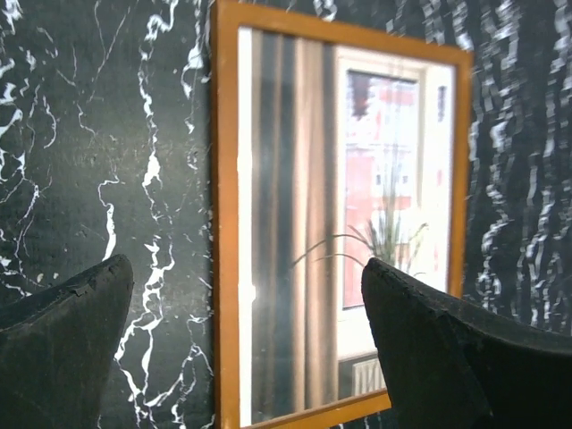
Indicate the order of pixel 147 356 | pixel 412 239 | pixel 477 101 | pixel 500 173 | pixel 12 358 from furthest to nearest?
pixel 500 173
pixel 477 101
pixel 412 239
pixel 147 356
pixel 12 358

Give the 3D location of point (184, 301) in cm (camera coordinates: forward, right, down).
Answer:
(35.9, -9.7, 8.3)

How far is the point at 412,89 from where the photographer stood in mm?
468

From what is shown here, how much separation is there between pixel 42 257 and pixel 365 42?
14.97 inches

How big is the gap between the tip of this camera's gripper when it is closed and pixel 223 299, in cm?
23.2

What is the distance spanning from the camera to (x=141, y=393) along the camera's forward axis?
0.344 meters

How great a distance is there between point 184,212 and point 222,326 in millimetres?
117

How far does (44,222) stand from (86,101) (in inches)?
4.15

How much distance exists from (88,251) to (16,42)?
6.77 inches

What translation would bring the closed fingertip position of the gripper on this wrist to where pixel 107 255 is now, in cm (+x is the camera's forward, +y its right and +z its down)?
(17.3, -13.9, 1.6)

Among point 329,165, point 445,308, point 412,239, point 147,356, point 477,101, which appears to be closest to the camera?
point 445,308

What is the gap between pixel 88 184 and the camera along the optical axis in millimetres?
310

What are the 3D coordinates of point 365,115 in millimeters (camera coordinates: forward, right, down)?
(437, 87, -109)

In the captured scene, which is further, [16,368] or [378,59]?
[378,59]

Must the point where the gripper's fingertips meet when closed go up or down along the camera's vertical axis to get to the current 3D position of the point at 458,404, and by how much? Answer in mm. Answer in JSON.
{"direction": "down", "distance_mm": 21}

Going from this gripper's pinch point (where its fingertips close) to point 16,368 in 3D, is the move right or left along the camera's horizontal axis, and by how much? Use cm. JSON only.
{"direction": "left", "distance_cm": 3.8}

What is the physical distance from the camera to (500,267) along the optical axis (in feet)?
1.954

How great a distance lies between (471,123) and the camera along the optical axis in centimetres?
54.0

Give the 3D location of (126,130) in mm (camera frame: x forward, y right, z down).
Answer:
(322, -138, -73)

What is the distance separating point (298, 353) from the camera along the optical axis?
416 mm

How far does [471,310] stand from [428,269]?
1.416 ft

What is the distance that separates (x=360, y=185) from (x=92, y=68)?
0.291m

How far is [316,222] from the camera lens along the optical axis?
415 millimetres

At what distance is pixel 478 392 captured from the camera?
7.7cm

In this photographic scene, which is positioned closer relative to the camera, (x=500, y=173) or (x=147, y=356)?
(x=147, y=356)

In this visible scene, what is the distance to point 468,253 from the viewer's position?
55.8 centimetres

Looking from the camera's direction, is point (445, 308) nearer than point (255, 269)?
Yes
